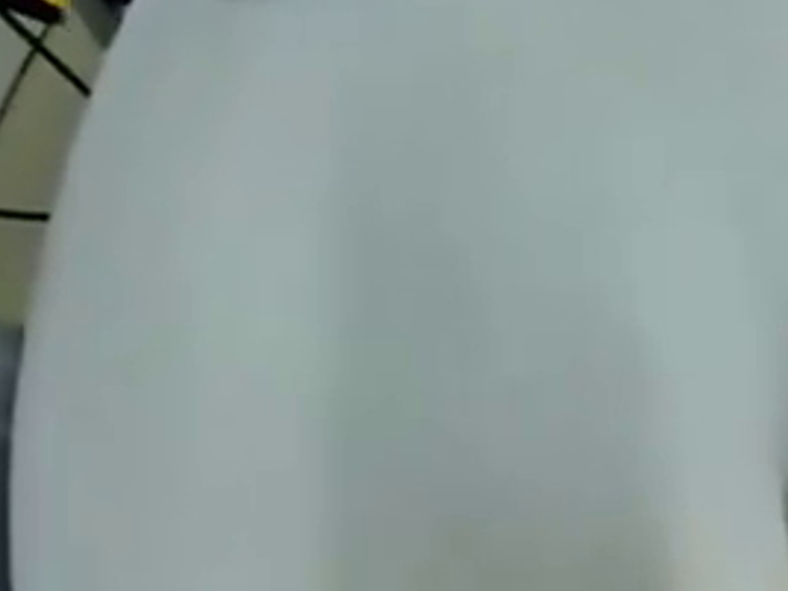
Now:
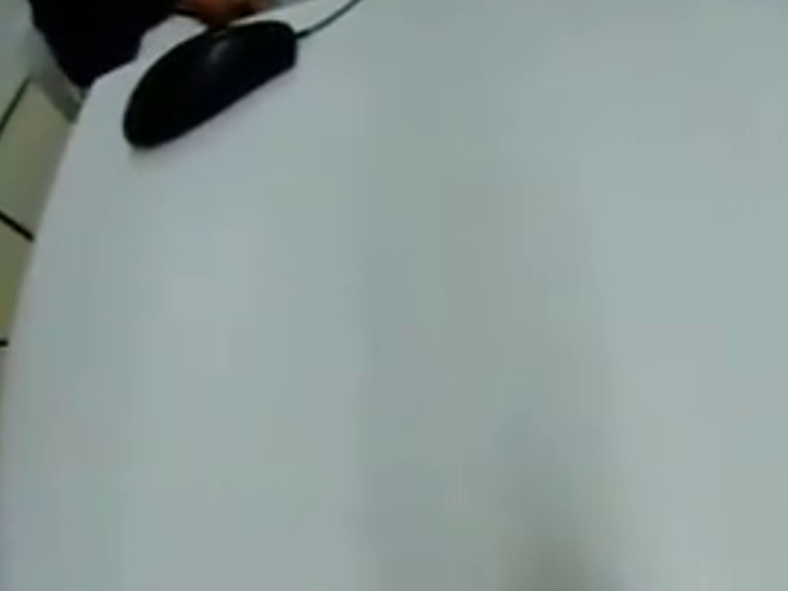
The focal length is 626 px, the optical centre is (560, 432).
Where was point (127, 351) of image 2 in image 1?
[219, 173]
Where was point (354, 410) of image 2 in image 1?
[537, 214]
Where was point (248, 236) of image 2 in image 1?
[376, 50]
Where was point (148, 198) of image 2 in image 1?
[232, 39]
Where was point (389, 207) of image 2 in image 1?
[549, 23]
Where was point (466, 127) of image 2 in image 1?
out of view
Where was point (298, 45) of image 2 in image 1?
out of view
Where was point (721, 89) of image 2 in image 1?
out of view
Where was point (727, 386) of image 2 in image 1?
out of view
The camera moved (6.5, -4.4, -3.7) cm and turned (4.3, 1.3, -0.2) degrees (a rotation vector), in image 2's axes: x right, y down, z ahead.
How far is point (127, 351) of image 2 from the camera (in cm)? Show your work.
Match in image 1: (219, 173)
Lens distortion: too large to triangulate
Depth by eye ≈ 22.9 cm
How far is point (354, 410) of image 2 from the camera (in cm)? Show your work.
Match in image 1: (537, 214)
Lens distortion: too large to triangulate
Depth by eye ≈ 22.2 cm
